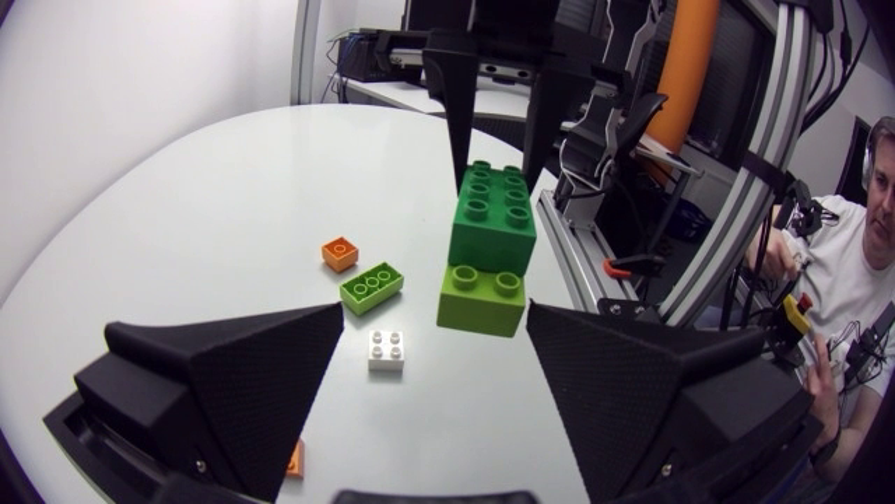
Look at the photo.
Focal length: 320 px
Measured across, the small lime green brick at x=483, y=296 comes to 2.9 cm.
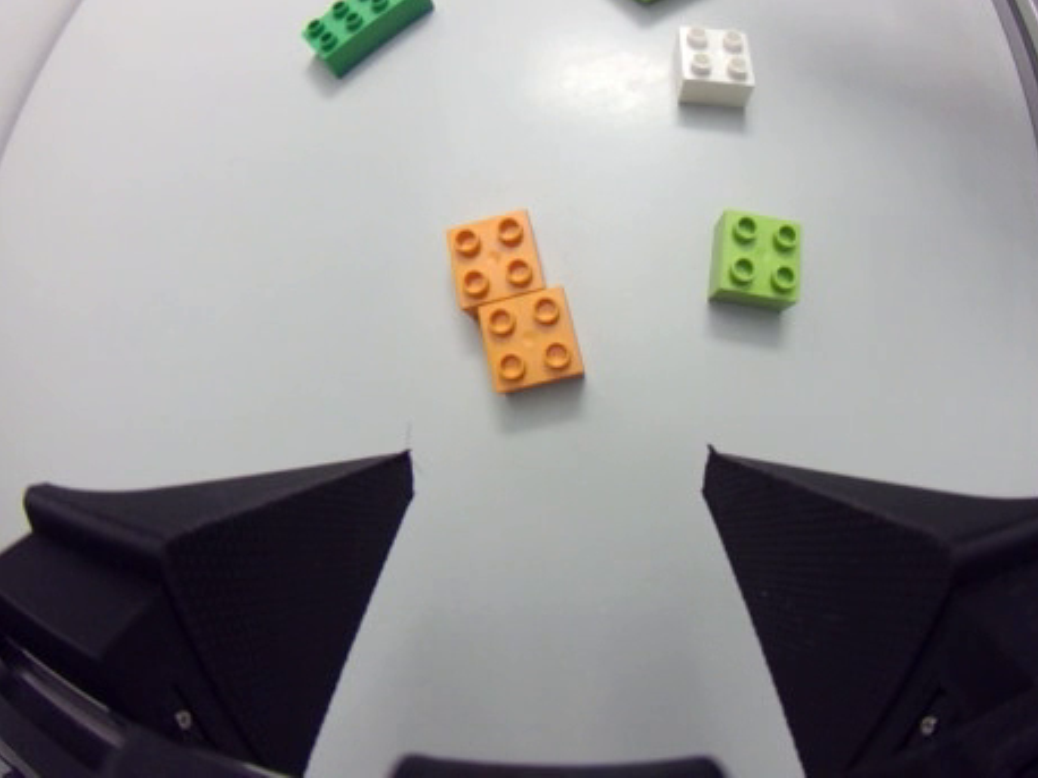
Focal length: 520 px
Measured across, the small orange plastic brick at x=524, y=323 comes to 3.0 cm.
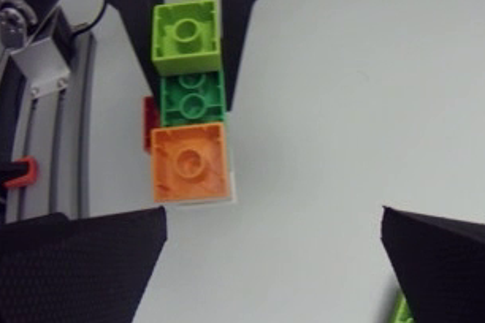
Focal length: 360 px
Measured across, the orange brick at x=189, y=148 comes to 3.1 cm.
